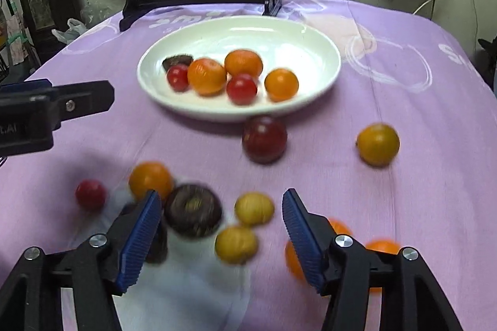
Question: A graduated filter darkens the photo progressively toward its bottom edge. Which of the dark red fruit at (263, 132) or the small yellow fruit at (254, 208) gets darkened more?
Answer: the small yellow fruit

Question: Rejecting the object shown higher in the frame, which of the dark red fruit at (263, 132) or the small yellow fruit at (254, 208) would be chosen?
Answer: the small yellow fruit

